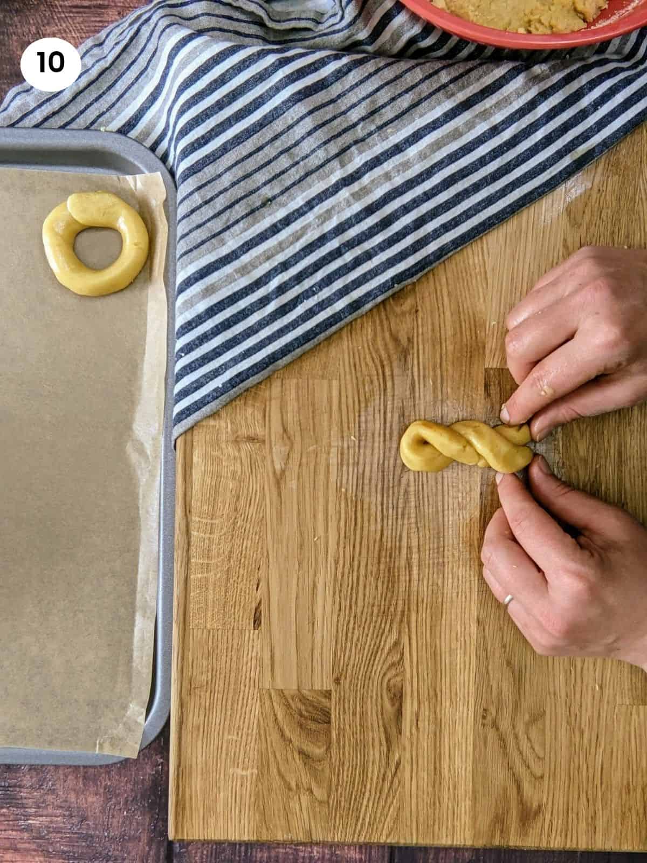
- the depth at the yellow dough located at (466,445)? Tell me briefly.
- It's roughly 70.5 cm from the lens.
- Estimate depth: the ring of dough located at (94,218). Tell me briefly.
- Its depth is about 75.2 cm.
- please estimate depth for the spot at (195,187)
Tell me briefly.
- I'd say 72.0 cm.
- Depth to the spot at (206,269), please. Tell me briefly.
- 71.4 cm from the camera.
